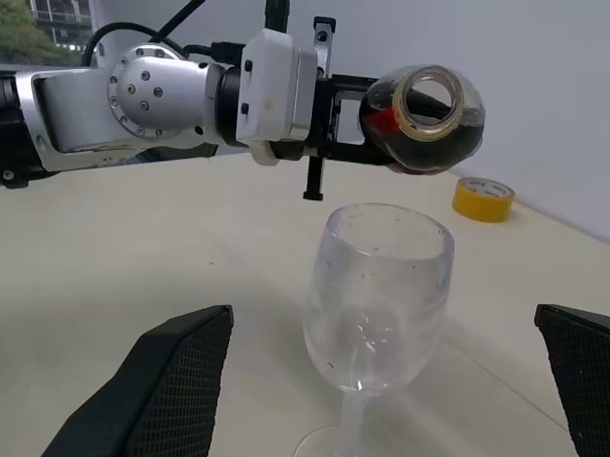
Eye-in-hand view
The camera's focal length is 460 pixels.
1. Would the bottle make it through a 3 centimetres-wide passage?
no
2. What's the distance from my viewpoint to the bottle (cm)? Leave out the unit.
22.5
